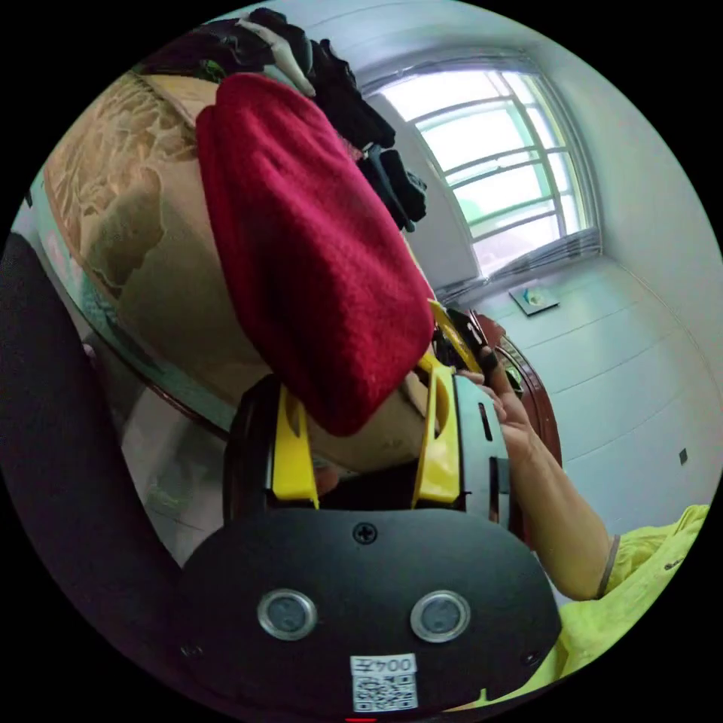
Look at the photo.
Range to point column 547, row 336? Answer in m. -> 2.1 meters.
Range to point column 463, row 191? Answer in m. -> 2.1 meters.
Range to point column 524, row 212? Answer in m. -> 2.1 meters.
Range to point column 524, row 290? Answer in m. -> 2.6 meters.
